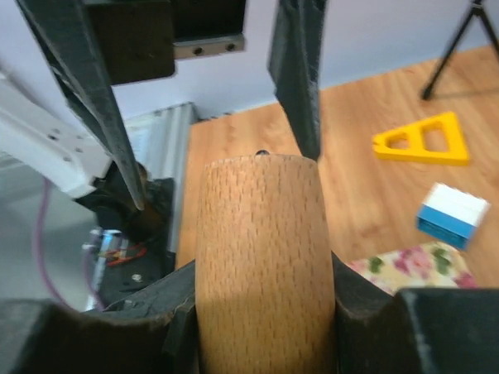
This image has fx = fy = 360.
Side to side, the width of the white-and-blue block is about 2.6 in.
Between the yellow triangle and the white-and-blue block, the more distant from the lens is the yellow triangle.
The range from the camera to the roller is 2.9 in.
